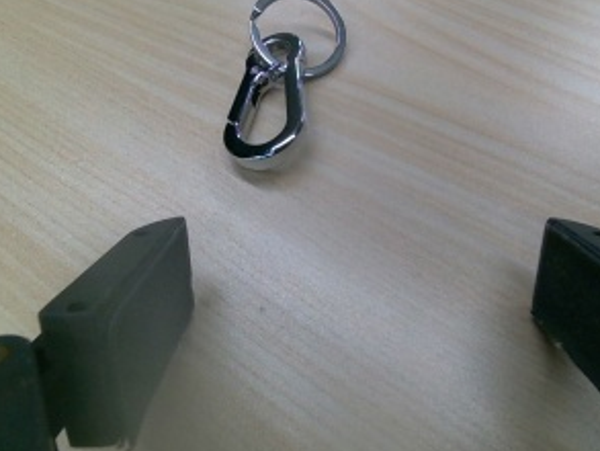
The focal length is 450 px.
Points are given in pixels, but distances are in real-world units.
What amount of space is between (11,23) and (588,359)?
191 millimetres

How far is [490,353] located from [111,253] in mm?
80

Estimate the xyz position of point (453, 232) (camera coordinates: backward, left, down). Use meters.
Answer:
(-0.111, -0.039, 0.002)

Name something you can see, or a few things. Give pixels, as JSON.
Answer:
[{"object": "split ring", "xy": [297, 25]}]

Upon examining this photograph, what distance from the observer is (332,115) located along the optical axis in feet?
0.426

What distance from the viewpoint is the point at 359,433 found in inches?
3.60

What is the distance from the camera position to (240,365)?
0.099m

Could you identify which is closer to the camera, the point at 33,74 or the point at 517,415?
the point at 517,415

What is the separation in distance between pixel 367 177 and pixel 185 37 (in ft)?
0.261

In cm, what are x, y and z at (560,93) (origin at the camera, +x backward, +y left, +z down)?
(-13.0, -8.0, -4.0)

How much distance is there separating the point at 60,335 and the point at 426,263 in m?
0.078

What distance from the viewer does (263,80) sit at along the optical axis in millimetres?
132

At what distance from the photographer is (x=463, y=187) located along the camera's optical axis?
0.382 feet

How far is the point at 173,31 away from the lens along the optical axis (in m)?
0.149

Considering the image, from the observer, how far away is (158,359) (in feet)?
0.251

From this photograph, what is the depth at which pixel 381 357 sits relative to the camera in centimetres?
9.8

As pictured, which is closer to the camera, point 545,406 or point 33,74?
point 545,406
